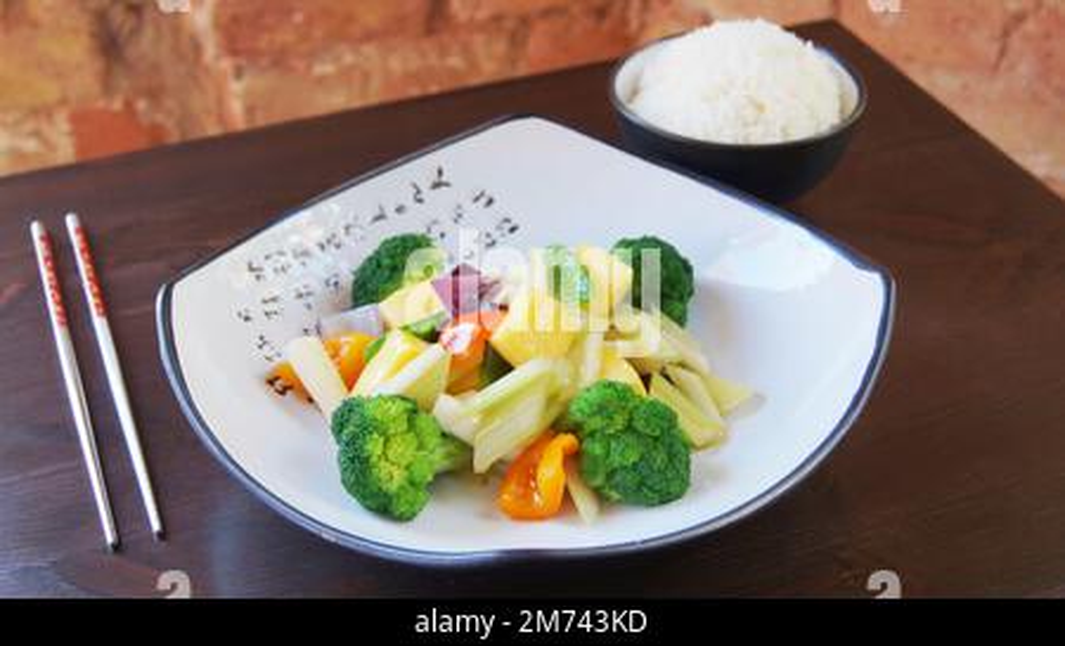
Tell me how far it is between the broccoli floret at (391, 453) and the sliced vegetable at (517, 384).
60 mm
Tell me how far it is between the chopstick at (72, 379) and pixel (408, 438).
168 mm
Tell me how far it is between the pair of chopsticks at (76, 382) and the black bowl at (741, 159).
300 mm
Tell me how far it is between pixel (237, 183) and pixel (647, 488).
317 mm
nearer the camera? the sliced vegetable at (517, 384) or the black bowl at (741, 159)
The sliced vegetable
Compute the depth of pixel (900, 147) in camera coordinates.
867 mm
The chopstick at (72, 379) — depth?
720 mm
